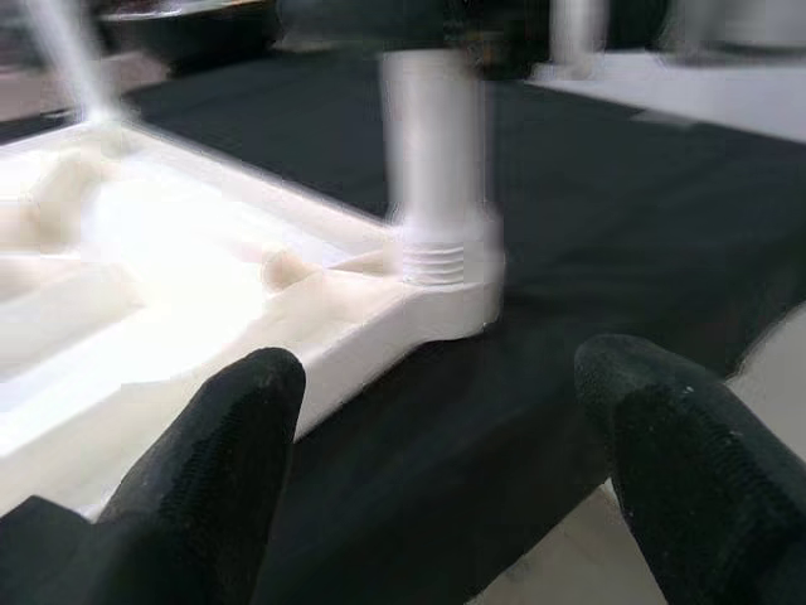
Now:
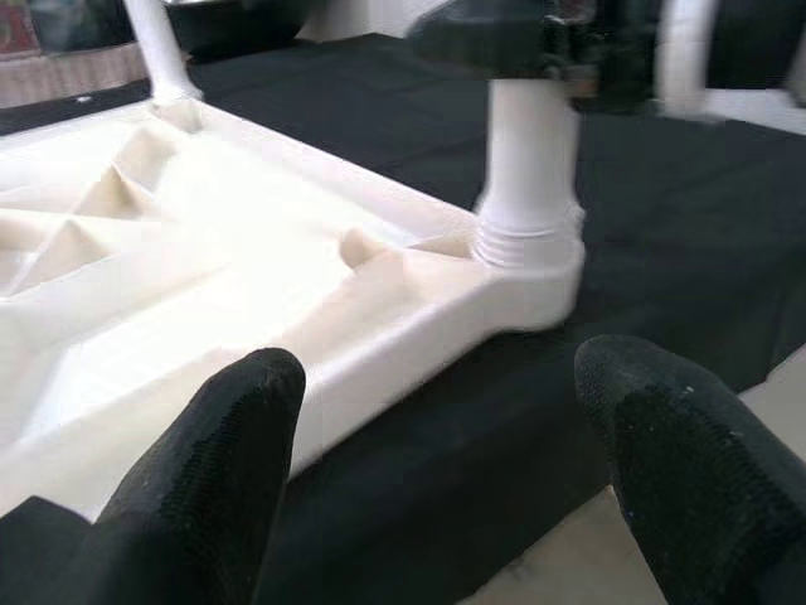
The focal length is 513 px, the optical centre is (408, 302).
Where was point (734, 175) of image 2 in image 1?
[653, 177]
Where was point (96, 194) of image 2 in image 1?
[15, 229]
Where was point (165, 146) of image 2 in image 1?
[92, 174]
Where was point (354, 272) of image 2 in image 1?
[278, 297]
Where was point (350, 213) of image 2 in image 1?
[279, 234]
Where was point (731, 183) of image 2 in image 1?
[649, 184]
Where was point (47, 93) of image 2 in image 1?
out of view
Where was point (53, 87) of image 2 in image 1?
out of view
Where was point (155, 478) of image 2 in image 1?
on the gripper
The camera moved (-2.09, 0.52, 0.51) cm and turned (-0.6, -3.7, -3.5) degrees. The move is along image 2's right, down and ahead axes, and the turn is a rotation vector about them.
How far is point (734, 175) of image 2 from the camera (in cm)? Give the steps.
Match in image 1: (653, 177)
Lens distortion: small
Corrected for the turn = (653, 177) rotated by (0.6, 3.7, 3.5) degrees = (703, 184)
Disparity in x = 703 - 734 = -31 px
Pixels from centre = 703 - 408 = 295 px
Depth = (focal length × move right - pixels from centre × move ahead) / disparity = (513 × (-2.09) - 295 × 0.51) / (-31) = (-1072.17 - 150.45) / (-31) = -1222.62 / (-31) = 39.4 cm
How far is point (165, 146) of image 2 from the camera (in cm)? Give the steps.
Match in image 1: (92, 174)
Lens distortion: small
Corrected for the turn = (92, 174) rotated by (0.6, 3.7, 3.5) degrees = (143, 156)
Disparity in x = 143 - 165 = -22 px
Pixels from centre = 143 - 408 = -265 px
Depth = (focal length × move right - pixels from centre × move ahead) / disparity = (513 × (-2.09) - (-265) × 0.51) / (-22) = (-1072.17 - (-135.15)) / (-22) = -937.02 / (-22) = 42.6 cm
